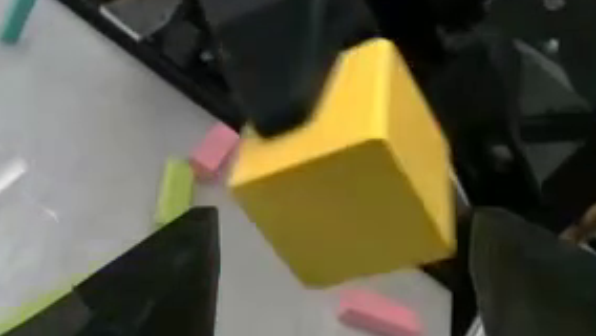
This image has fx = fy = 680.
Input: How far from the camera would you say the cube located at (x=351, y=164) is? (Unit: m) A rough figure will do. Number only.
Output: 0.11
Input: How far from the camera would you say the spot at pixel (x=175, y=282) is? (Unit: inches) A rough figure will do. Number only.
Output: 3
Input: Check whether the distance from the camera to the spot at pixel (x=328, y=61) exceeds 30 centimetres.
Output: No.
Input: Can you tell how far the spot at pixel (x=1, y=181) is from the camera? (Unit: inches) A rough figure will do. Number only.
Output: 17
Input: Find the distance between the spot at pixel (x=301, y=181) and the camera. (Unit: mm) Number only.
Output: 113
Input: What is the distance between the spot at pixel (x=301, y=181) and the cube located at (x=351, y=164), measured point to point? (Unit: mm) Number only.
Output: 9
